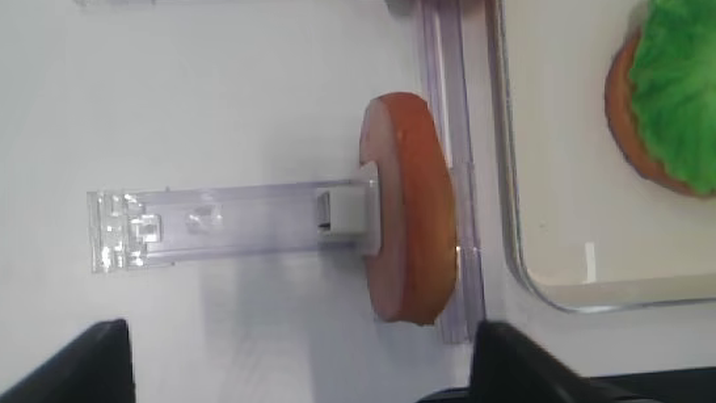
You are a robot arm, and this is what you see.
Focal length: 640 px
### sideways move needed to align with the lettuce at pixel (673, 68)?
right by 182 mm

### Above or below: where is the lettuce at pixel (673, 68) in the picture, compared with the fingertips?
above

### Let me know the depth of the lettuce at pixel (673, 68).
313 mm

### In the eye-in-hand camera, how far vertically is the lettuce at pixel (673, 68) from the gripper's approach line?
up by 13 mm

